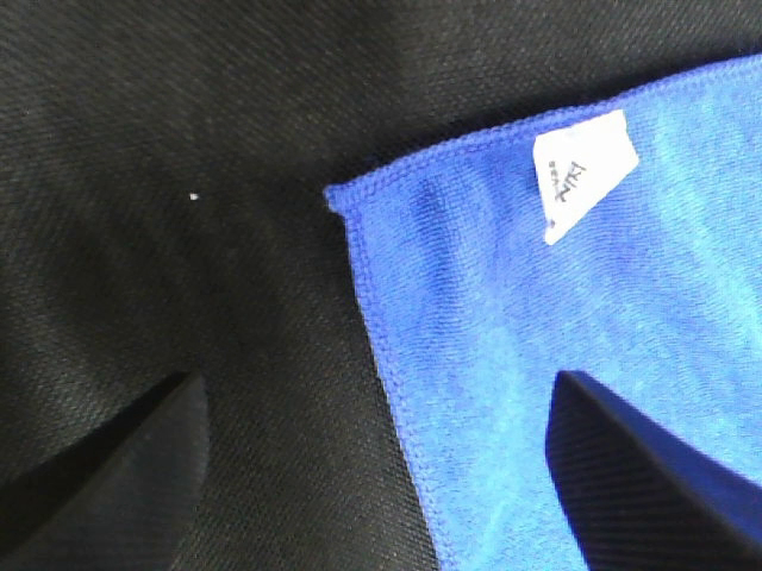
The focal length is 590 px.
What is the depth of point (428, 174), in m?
0.148
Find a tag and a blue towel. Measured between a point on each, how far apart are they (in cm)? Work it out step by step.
Tag: pixel (584, 159), depth ~ 15.7 cm
Blue towel: pixel (478, 309), depth ~ 16.3 cm
Offset in the image plane ~ 4.9 cm
Depth offset = 16.3 - 15.7 = 0.6 cm
Total distance = sqrt(offset in the image plane**2 + depth offset**2) = sqrt(4.9**2 + 0.6**2) = 4.9 cm
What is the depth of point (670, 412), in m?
0.193
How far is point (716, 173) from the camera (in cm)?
17.1
